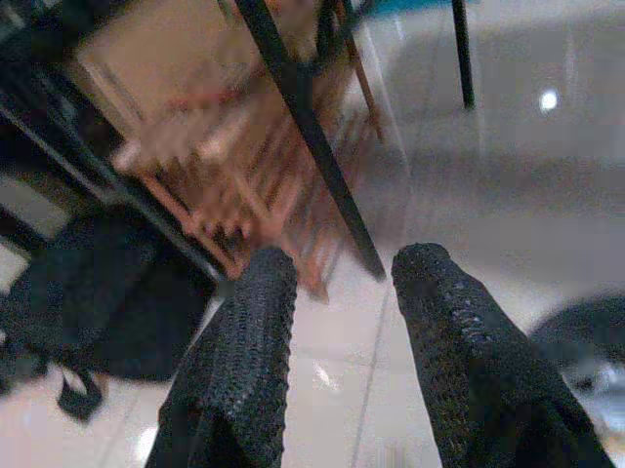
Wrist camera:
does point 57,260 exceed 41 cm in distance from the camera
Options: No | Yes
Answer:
Yes
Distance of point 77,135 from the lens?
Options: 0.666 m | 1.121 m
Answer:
0.666 m
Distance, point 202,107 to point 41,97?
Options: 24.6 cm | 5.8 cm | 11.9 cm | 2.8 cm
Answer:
24.6 cm
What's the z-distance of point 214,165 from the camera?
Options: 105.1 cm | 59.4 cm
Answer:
59.4 cm
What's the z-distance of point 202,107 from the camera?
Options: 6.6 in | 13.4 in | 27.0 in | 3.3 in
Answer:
27.0 in
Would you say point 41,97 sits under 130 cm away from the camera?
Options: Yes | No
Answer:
Yes
